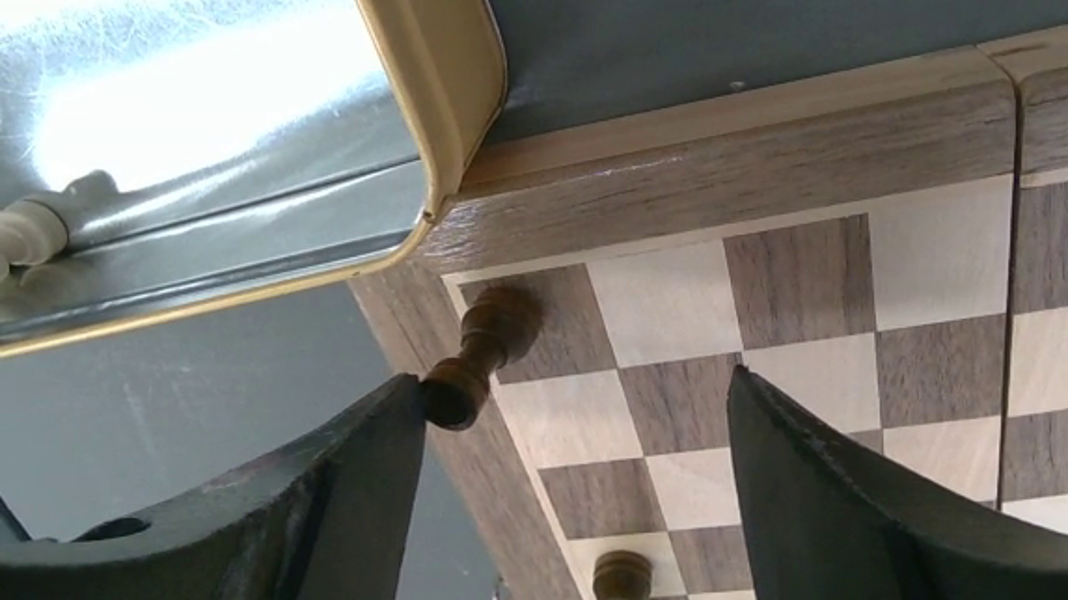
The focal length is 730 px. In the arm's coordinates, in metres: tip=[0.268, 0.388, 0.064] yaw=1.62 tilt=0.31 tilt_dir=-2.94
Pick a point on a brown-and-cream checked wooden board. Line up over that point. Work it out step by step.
Brown-and-cream checked wooden board: pixel (783, 129)
Spot straight below the gripper: (584, 320)
Offset right in the image ≈ 0.038 m
Offset up in the image ≈ 0.047 m
Image right, in the arm's axes = (cos(yaw), sin(yaw)) = (cos(1.62), sin(1.62)) = (-0.049, 0.999)
Image up, in the arm's axes = (-sin(yaw), cos(yaw)) = (-0.999, -0.049)
Move = offset right · image right + offset up · image up = 0.038 · (-0.049, 0.999) + 0.047 · (-0.999, -0.049) = (-0.049, 0.036) m
New position = tip + move = (0.268, 0.388) + (-0.049, 0.036) = (0.219, 0.424) m
Distance to move = √((-0.049)² + 0.036²) = 0.061 m
Lined up already (within 0.02 m)? 0.061 ≥ 0.02, so no
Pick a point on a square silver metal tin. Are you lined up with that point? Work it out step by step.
Square silver metal tin: pixel (401, 38)
Spot straight below the gripper: (584, 320)
Offset right in the image ≈ -0.027 m
Offset up in the image ≈ 0.069 m
Image right, in the arm's axes = (cos(yaw), sin(yaw)) = (cos(1.62), sin(1.62)) = (-0.049, 0.999)
Image up, in the arm's axes = (-sin(yaw), cos(yaw)) = (-0.999, -0.049)
Move = offset right · image right + offset up · image up = -0.027 · (-0.049, 0.999) + 0.069 · (-0.999, -0.049) = (-0.068, -0.030) m
New position = tip + move = (0.268, 0.388) + (-0.068, -0.030) = (0.200, 0.358) m
Distance to move = √((-0.068)² + (-0.030)²) = 0.074 m
Lined up (within 0.02 m)? 0.074 ≥ 0.02, so no
